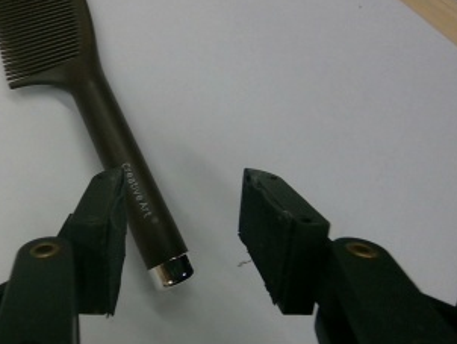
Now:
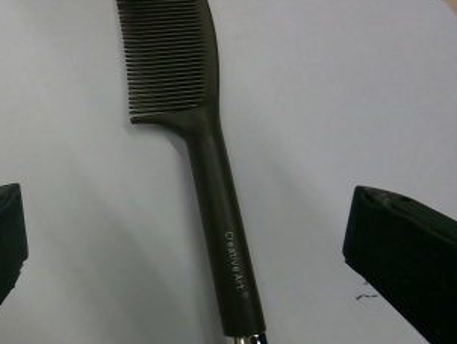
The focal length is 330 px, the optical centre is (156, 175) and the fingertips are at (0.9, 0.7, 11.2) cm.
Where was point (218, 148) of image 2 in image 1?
[101, 90]
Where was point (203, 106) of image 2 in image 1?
[79, 56]
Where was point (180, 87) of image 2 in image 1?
[55, 45]
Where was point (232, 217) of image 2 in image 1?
[126, 149]
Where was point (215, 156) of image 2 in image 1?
[98, 96]
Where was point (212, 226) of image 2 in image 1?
[109, 159]
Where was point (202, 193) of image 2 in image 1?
[94, 136]
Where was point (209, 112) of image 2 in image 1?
[86, 59]
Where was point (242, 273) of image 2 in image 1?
[147, 200]
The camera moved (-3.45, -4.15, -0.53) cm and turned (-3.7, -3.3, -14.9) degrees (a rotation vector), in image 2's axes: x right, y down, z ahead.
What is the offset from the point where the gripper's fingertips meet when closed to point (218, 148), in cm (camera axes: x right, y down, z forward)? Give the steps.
Same point in image 1: (101, 90)
Lens distortion: small
Corrected for the turn = (101, 90) rotated by (3.7, 3.3, 14.9) degrees = (146, 59)
Shift in y = 59 - 148 = -89 px
Pixels from centre = 59 - 175 = -116 px
Depth = (focal length * move down - pixels from centre * move ahead) / shift = (330 * (-4.15) - (-116) * (-0.53)) / (-89) = (-1369.5 - 61.48) / (-89) = -1430.98 / (-89) = 16.1 cm
Right of the camera = (x - centre x) * depth / focal length = (218 - 156) * 16.1 / 330 = 3.0 cm
Down from the camera = (y - centre y) * depth / focal length = (148 - 175) * 16.1 / 330 = -1.3 cm
Offset = (right, down, depth) - fingertips = (3.0, -1.3, 16.1) - (0.9, 0.7, 11.2) = (2.1, -2.0, 4.9) cm
Would closing now pinch that exact spot? no
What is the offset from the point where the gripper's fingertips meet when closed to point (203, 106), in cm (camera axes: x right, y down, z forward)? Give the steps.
Same point in image 1: (79, 56)
Lens distortion: small
Corrected for the turn = (79, 56) rotated by (3.7, 3.3, 14.9) degrees = (133, 19)
Shift in y = 19 - 106 = -87 px
Pixels from centre = 19 - 175 = -156 px
Depth = (focal length * move down - pixels from centre * move ahead) / shift = (330 * (-4.15) - (-156) * (-0.53)) / (-87) = (-1369.5 - 82.68) / (-87) = -1452.18 / (-87) = 16.7 cm
Right of the camera = (x - centre x) * depth / focal length = (203 - 156) * 16.7 / 330 = 2.4 cm
Down from the camera = (y - centre y) * depth / focal length = (106 - 175) * 16.7 / 330 = -3.5 cm
Offset = (right, down, depth) - fingertips = (2.4, -3.5, 16.7) - (0.9, 0.7, 11.2) = (1.5, -4.2, 5.5) cm
Would closing now pinch that exact spot? no
